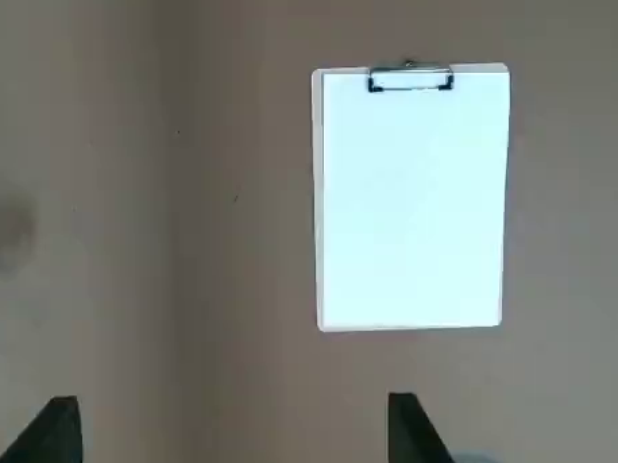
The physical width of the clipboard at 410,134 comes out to 22.2 centimeters.
